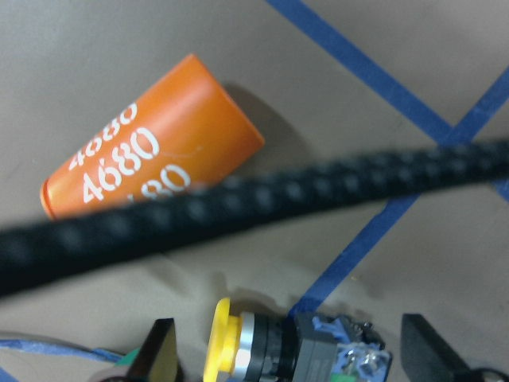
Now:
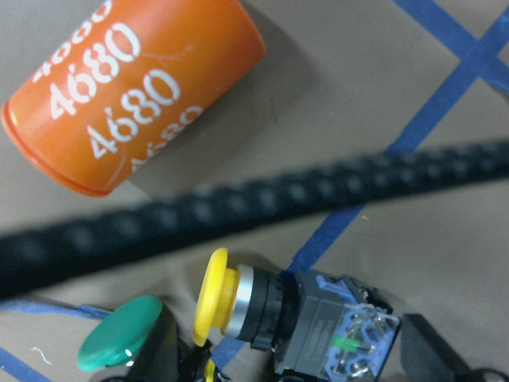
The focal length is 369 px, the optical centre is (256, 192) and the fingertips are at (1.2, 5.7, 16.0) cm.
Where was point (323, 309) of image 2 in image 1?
[319, 350]
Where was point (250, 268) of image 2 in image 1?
[251, 315]
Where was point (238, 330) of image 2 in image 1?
[244, 373]
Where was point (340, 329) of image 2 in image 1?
[337, 367]
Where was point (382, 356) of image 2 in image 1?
out of view
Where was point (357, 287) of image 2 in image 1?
[352, 324]
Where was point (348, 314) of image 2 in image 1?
[342, 353]
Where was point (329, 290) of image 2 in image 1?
[324, 331]
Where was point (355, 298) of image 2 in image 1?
[348, 337]
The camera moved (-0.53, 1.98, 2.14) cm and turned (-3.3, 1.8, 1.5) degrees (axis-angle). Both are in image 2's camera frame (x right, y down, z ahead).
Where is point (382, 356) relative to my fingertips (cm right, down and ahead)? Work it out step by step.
Same point in image 1: out of view, so can't triangulate
Estimated depth ≈ 14.5 cm
Right of the camera = (x - centre x) × depth / focal length = (382 - 256) × 14.5 / 369 = 5.0 cm
Down from the camera = (y - centre y) × depth / focal length = (356 - 192) × 14.5 / 369 = 6.4 cm
Offset = (right, down, depth) - fingertips = (5.0, 6.4, 14.5) - (1.2, 5.7, 16.0) = (3.8, 0.7, -1.5) cm
If I closed now, would that point be between the fingertips? maybe
